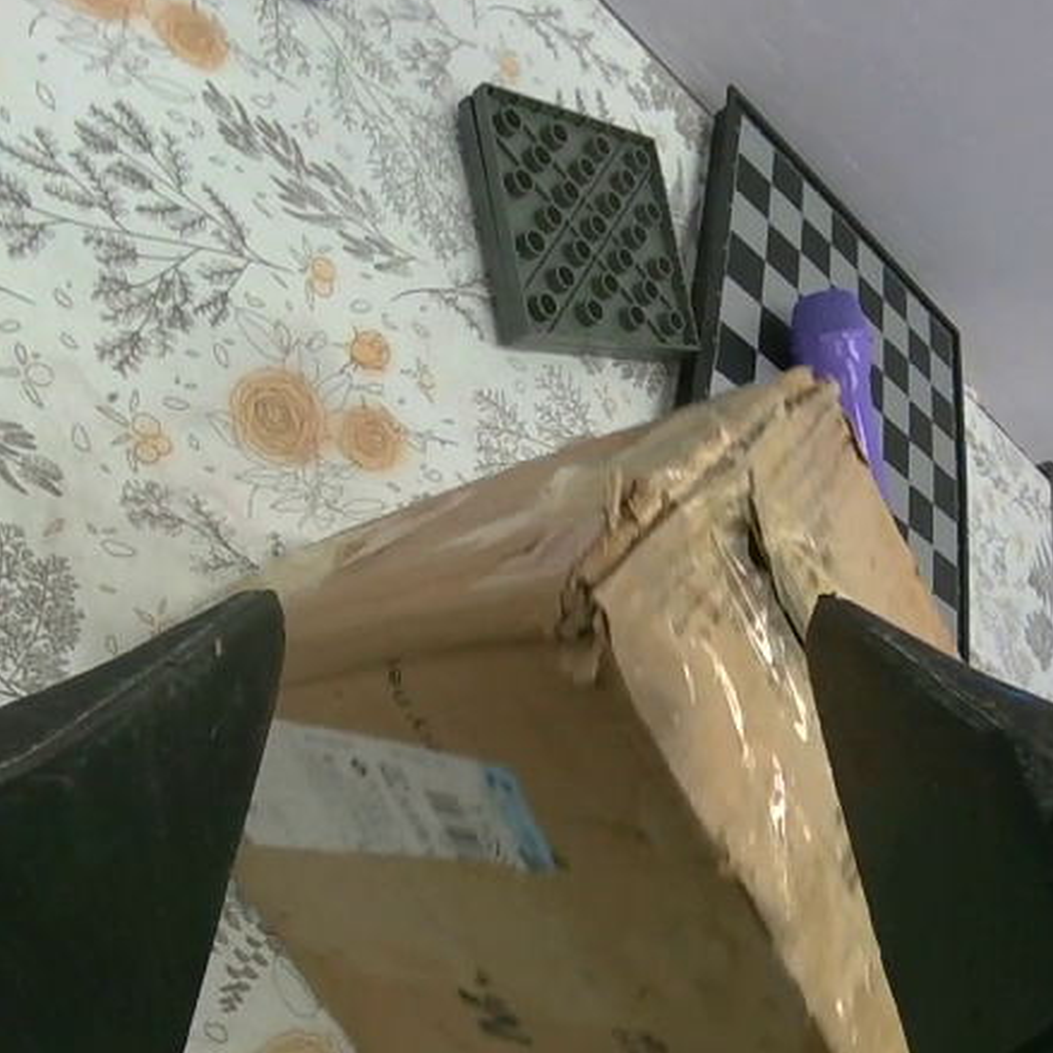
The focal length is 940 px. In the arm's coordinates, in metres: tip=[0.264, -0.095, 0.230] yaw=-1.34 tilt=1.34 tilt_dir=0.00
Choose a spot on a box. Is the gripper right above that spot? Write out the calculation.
Box: at (543, 684)
Where the gripper would land: (545, 621)
Offset right in the picture ≈ 0.004 m
Offset up in the picture ≈ -0.009 m
Picture right, in the arm's axes = (cos(yaw), sin(yaw)) = (cos(-1.34), sin(-1.34)) = (0.229, -0.973)
Picture up, in the arm's axes = (-sin(yaw), cos(yaw)) = (0.973, 0.229)
Move = offset right × picture right + offset up × picture up = 0.004 × (0.229, -0.973) + (-0.009) × (0.973, 0.229) = (-0.008, -0.006) m
Goal = tip + move = (0.264, -0.095) + (-0.008, -0.006) = (0.256, -0.101) m
Length of the move = √((-0.008)² + (-0.006)²) = 0.010 m
Lined up (within 0.02 m)? 0.010 < 0.02, so yes
